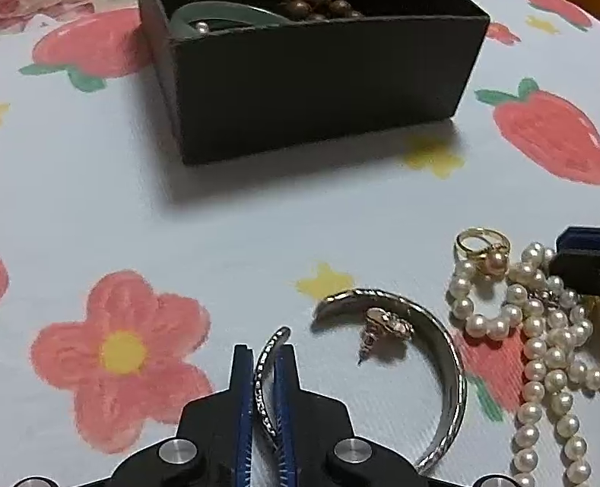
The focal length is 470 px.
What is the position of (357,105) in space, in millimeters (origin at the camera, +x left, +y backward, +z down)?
(-23, -180, -54)

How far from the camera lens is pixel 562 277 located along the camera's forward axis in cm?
15.7

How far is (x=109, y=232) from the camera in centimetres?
15.4

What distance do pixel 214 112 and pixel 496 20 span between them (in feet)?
0.828

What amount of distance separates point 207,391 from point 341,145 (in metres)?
0.113

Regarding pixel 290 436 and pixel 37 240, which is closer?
pixel 290 436

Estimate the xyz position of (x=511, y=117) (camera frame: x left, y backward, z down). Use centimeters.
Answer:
(-11.1, -22.1, -6.5)

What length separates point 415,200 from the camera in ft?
0.583

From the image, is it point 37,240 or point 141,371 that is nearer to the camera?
point 141,371

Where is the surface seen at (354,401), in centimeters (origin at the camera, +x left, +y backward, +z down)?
(-1.6, -13.0, 4.6)

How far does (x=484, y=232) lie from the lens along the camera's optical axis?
0.172 meters

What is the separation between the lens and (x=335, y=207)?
0.171 m

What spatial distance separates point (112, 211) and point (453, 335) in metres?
0.126

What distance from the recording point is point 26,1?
0.813 metres

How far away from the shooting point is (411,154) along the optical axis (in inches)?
7.58

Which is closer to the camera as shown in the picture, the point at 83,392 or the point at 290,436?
the point at 290,436

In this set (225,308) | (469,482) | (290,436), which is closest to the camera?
(290,436)

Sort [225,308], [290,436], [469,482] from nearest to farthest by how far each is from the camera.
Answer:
[290,436] → [469,482] → [225,308]

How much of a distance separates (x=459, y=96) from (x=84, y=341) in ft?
0.597

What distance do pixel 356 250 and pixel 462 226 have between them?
46 millimetres

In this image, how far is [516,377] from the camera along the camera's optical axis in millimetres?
139

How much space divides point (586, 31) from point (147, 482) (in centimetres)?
44.0

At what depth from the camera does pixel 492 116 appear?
21.8 centimetres
